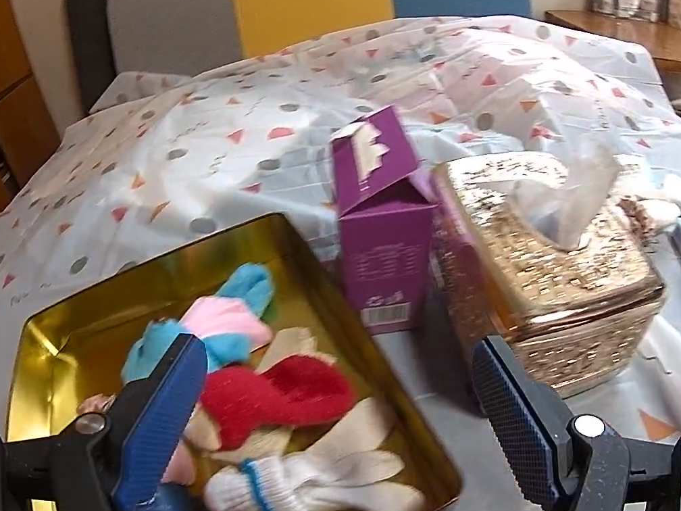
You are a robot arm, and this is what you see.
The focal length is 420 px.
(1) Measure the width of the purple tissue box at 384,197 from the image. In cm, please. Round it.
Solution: It measures about 6 cm.
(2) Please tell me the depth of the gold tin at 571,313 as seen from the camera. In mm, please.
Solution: That's 189 mm.
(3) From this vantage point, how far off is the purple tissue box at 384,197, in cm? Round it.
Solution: Approximately 25 cm.
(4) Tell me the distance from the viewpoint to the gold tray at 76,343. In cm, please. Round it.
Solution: The camera is 34 cm from the gold tray at 76,343.
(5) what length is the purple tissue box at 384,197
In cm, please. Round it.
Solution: close to 17 cm
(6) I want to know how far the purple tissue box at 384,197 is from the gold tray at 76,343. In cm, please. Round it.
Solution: approx 33 cm
